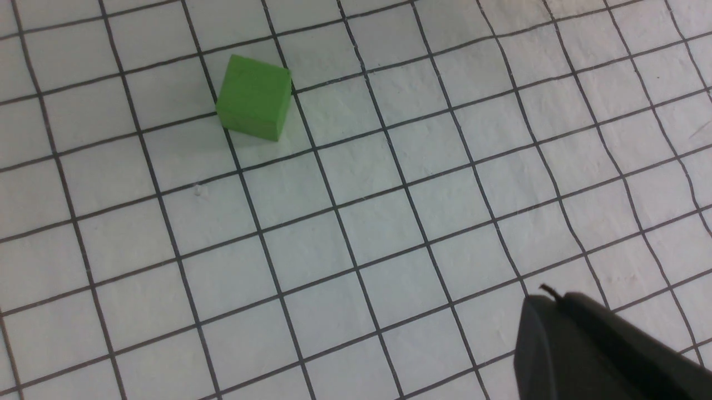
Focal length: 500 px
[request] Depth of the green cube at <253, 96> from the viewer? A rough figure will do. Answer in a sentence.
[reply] Relative to the camera, the green cube at <253, 96> sits at a depth of 28 cm.
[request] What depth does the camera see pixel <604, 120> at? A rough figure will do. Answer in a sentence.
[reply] Pixel <604, 120> has a depth from the camera of 36 cm.
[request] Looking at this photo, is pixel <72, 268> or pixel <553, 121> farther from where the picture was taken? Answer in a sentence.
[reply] Out of pixel <72, 268> and pixel <553, 121>, the one further from the camera is pixel <553, 121>.
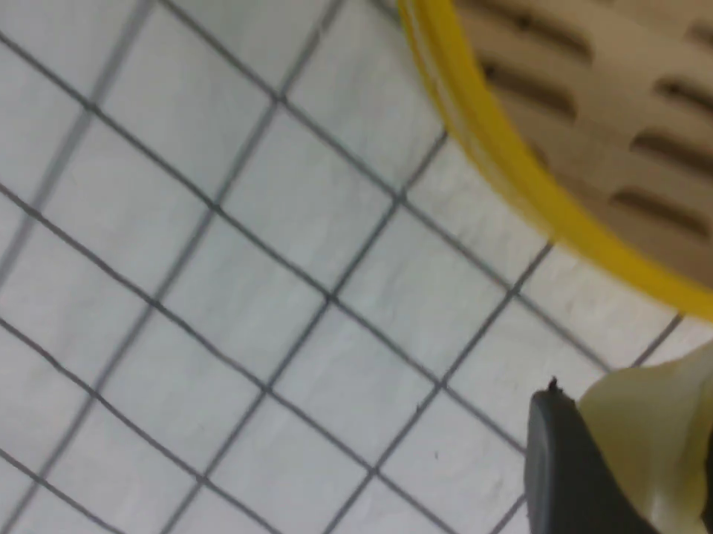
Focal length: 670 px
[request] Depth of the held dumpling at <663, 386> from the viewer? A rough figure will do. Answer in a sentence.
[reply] Relative to the camera, the held dumpling at <663, 386> sits at a depth of 11 cm.
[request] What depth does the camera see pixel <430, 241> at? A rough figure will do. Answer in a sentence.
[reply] Pixel <430, 241> has a depth from the camera of 22 cm.
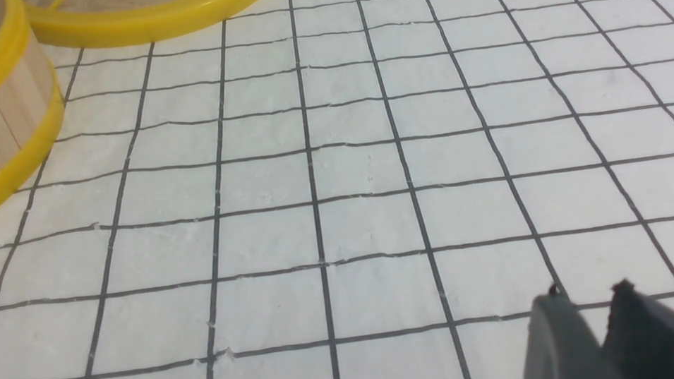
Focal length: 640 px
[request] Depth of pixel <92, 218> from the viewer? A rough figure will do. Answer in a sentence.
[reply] Relative to the camera, pixel <92, 218> sits at a depth of 32 cm.
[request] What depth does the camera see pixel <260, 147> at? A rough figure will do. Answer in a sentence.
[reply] Pixel <260, 147> has a depth from the camera of 35 cm.
